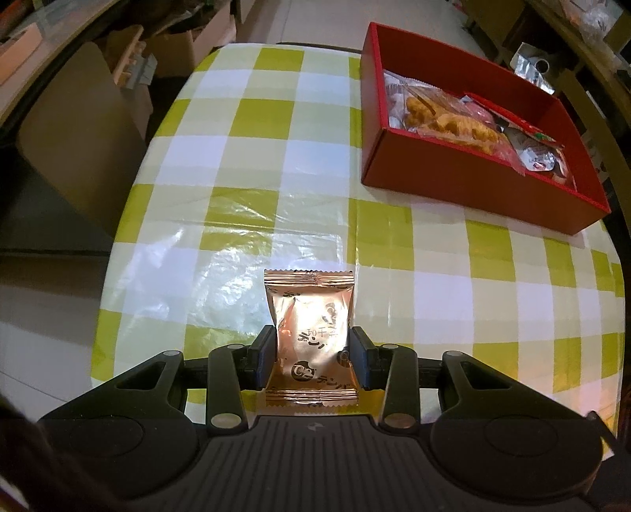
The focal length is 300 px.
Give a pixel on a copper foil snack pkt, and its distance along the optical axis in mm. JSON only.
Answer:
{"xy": [310, 339], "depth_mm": 148}

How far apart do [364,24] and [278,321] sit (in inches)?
45.33

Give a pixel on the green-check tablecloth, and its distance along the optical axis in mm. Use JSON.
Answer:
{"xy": [252, 157], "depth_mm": 240}

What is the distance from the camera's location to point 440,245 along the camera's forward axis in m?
0.234

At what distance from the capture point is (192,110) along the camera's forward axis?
0.253m

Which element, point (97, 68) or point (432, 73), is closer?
point (97, 68)

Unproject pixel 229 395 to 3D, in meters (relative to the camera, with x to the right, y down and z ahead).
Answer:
(-0.022, 0.034, 0.070)

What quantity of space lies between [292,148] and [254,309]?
0.143 metres

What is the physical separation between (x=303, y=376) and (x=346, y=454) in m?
0.095

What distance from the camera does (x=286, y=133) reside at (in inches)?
9.91

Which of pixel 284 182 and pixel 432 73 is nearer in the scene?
pixel 284 182

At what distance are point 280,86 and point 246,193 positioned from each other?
142 mm

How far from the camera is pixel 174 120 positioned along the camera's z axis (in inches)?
9.75

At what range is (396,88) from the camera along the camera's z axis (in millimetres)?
252

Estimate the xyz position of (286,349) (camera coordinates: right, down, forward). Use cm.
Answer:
(-1.4, 4.3, 14.7)

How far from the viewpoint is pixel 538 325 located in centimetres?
22.1

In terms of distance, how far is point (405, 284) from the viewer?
220mm

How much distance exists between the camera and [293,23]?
76.3 cm

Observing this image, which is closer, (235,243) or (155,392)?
(155,392)
